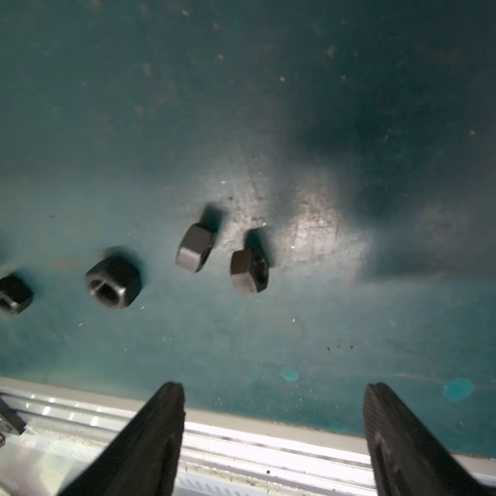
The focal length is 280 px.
gripper pushed 92 mm where it points... still short of the black nut at <112, 277>?
a) No b) Yes
a
Side offset from my fingertips to the black nut at <112, 277>?
a) right: 79 mm b) left: 79 mm
b
wrist view, fingers at the black nut at <112, 277>, up or down?
a) down b) up
b
